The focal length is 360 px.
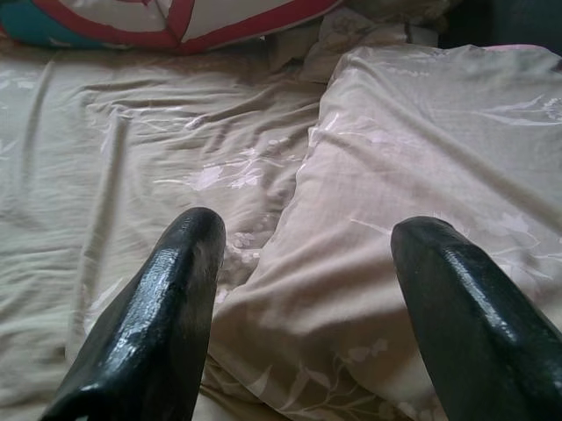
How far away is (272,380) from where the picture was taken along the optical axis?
0.29 meters

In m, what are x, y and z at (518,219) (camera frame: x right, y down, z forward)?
(0.215, 0.010, 0.318)

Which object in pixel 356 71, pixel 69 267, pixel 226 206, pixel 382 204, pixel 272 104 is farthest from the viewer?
pixel 272 104

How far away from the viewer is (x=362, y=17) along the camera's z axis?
28.18 inches

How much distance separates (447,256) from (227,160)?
0.51 meters

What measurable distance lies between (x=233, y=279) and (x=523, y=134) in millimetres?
381

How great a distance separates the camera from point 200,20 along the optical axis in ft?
2.34

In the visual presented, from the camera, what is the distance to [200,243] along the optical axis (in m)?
0.08

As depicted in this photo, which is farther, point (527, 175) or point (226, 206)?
point (226, 206)

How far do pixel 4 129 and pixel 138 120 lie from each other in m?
0.22

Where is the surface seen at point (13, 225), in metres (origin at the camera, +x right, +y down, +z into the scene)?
(-0.352, 0.022, 0.458)

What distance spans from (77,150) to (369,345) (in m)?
0.54

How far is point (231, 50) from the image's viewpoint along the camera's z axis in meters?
0.80

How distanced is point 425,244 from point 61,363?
37.9 cm

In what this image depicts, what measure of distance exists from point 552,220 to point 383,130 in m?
0.20

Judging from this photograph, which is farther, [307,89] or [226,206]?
[307,89]

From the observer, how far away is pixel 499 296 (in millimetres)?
62

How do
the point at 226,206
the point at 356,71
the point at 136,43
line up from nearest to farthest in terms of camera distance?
the point at 226,206 → the point at 356,71 → the point at 136,43

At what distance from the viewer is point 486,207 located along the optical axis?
33.3cm

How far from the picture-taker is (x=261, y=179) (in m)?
0.52

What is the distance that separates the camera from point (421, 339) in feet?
0.30

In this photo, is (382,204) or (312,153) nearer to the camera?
(382,204)

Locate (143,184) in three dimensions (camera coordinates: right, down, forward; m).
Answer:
(-0.205, -0.036, 0.518)
